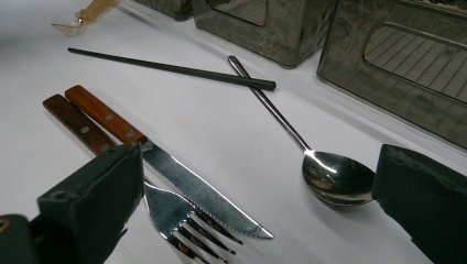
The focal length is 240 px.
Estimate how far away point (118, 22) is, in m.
0.321
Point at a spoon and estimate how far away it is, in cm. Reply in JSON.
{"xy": [337, 177], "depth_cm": 14.0}
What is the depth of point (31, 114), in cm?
20.3
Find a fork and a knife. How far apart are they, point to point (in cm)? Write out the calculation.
Fork: pixel (172, 211), depth: about 13.9 cm
Knife: pixel (202, 194), depth: about 14.6 cm
Gap across the image: about 1.8 cm
Depth gap = 14.6 - 13.9 = 0.7 cm
Straight-line distance = sqrt(gap across the image^2 + depth gap^2) = sqrt(1.8^2 + 0.7^2) = 1.9 cm
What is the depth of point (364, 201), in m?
0.131
